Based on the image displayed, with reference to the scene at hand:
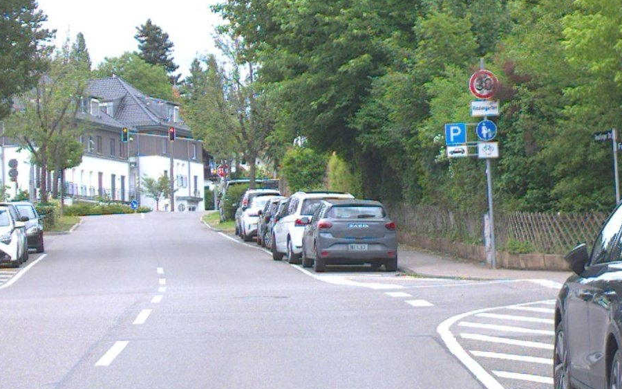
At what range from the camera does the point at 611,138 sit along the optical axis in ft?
153

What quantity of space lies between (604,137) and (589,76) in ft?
4.78

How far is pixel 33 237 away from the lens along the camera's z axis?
55270mm

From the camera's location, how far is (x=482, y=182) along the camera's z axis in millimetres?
53653

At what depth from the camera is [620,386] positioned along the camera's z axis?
1292 cm

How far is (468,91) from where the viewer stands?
173ft

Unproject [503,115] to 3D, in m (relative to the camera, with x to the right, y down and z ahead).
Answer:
(4.12, -1.67, 50.71)

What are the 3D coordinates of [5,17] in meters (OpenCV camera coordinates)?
(-7.91, -4.54, 61.29)

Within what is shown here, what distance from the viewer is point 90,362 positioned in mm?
19704

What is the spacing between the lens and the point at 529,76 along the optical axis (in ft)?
160

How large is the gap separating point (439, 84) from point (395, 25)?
7.46m

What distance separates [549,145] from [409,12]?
1756 centimetres

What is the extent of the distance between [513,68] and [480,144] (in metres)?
1.67

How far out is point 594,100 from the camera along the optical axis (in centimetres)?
4771

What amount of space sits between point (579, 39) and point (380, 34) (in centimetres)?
1782

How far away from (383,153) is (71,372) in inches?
2180

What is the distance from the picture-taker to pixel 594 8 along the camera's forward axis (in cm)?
4788

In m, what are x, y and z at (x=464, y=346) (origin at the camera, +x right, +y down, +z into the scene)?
(1.38, 1.36, 21.38)
